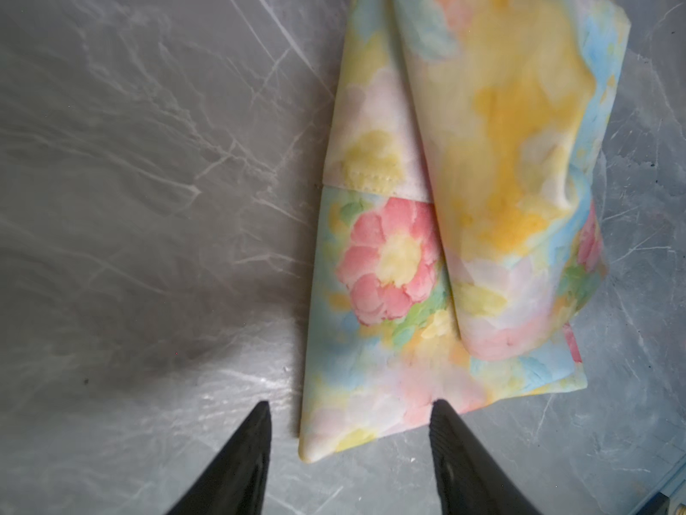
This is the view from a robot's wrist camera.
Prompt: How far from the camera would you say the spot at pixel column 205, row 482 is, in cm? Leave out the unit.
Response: 6.4

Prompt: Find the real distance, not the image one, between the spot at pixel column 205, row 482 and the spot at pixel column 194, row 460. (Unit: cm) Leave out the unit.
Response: 6.9

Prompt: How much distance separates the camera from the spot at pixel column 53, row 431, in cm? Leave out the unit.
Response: 10.0

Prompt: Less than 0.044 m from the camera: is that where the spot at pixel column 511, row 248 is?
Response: Nope

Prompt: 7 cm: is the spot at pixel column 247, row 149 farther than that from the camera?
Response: Yep

